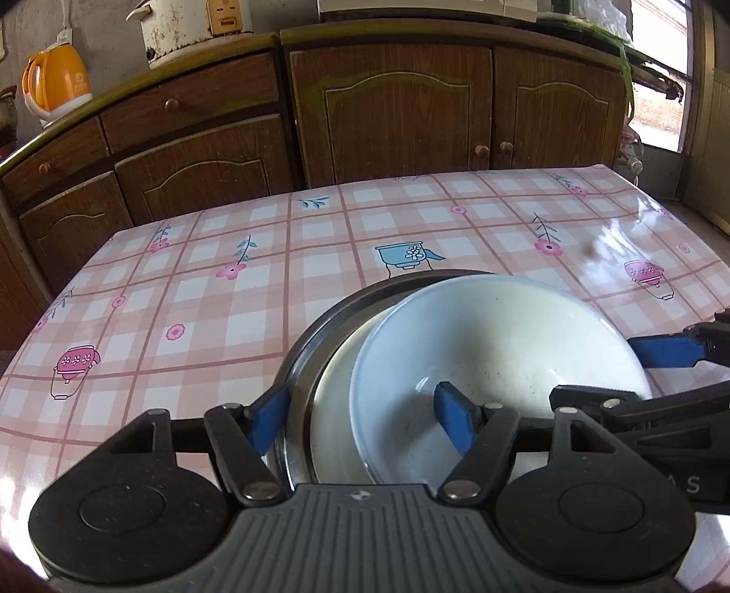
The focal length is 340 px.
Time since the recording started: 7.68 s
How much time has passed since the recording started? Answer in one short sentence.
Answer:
7.68 seconds have passed since the recording started.
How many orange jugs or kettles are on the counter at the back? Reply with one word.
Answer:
One
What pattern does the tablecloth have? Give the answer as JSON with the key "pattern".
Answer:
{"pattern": "checked, with printed flowers and pots"}
Am I right that the spot at (240, 165) is closer to the camera than the bowl seen at (502, 347), or not?
Answer:
No
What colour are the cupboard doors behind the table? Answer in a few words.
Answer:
Dark brown
how far away is the checked table seen at (183, 283) from the camera in this shot
Give it in meters. Answer in a sentence.
Answer:
The camera is 0.305 meters from the checked table seen at (183, 283).
